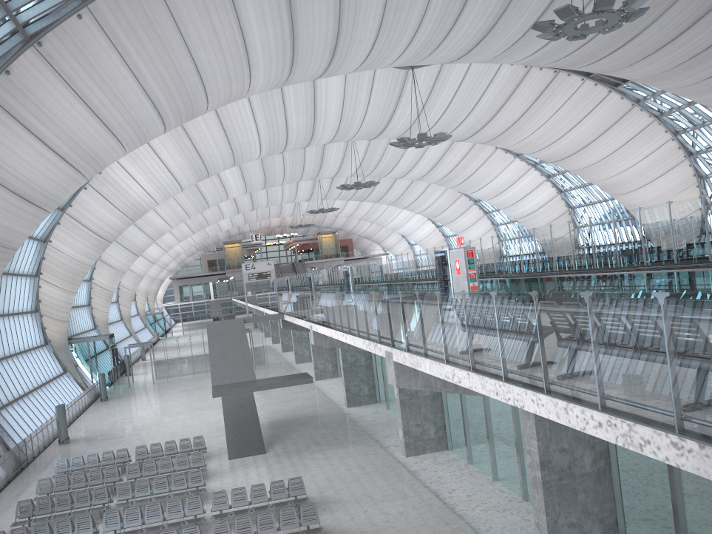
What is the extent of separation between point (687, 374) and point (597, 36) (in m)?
31.5

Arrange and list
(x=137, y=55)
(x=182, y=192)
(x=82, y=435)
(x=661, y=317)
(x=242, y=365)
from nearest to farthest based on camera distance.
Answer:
(x=661, y=317) < (x=137, y=55) < (x=242, y=365) < (x=82, y=435) < (x=182, y=192)

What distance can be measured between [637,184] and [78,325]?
47.1 meters

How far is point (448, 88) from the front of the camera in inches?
1772

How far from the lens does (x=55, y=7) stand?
20.9 metres

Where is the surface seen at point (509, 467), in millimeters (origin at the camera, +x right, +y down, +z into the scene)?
(4284, 5599, 18315)

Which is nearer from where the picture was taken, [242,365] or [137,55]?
[137,55]

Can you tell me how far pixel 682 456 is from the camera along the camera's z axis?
4797mm

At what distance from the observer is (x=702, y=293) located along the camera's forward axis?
4.42m

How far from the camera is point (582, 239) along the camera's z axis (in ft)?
55.4

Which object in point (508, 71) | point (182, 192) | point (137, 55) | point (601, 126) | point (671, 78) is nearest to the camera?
point (137, 55)

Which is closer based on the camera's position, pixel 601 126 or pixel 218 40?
pixel 218 40

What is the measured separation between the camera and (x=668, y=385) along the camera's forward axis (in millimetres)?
4852

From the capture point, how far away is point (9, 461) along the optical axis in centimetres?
2603

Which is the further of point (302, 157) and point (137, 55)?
point (302, 157)

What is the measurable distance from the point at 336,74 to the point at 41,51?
1521 centimetres

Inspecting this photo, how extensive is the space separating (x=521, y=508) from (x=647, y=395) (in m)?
13.1

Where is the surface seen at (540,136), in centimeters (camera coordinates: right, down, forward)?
(1426, -1010, 5089)

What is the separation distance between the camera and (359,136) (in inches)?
1984

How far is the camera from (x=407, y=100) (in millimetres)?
45501

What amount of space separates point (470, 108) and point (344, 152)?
724 inches

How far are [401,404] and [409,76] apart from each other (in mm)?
26892

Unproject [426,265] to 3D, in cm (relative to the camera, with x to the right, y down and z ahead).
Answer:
(312, -5, 2911)
